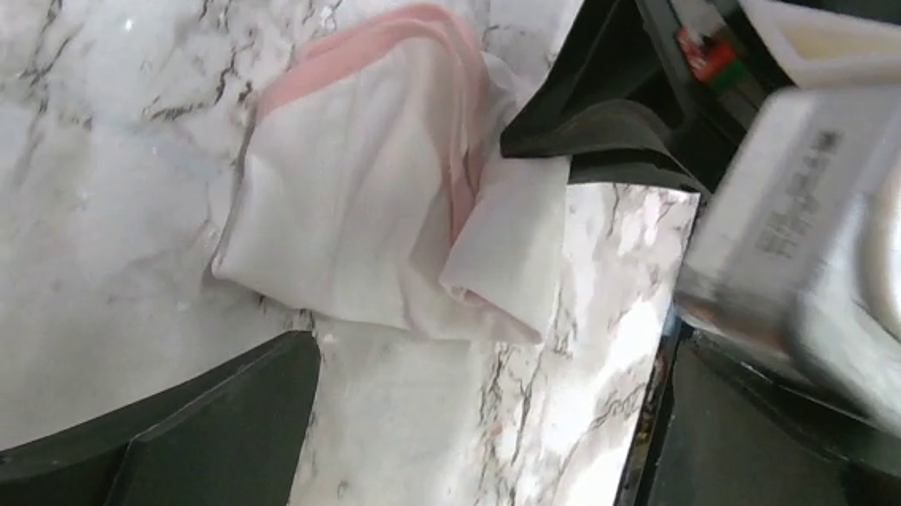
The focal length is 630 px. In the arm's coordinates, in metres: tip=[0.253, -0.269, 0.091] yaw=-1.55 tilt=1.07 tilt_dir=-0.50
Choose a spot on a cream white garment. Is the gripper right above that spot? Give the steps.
Cream white garment: at (384, 214)
Spot straight below the gripper: (487, 356)
Error right in the image ≈ 0.013 m (as if seen from straight overhead; perspective puts the point's pixel left of the landing spot)
Error up in the image ≈ 0.041 m
Image right, in the arm's axes = (cos(yaw), sin(yaw)) = (cos(-1.55), sin(-1.55)) = (0.021, -1.000)
Image up, in the arm's axes = (-sin(yaw), cos(yaw)) = (1.000, 0.021)
Move = error right × image right + error up × image up = 0.013 × (0.021, -1.000) + 0.041 × (1.000, 0.021) = (0.041, -0.012) m
Target = tip + move = (0.253, -0.269) + (0.041, -0.012) = (0.294, -0.281) m
Distance to move = √(0.041² + (-0.012)²) = 0.043 m
Lined up (within 0.02 m)? 0.043 ≥ 0.02, so no
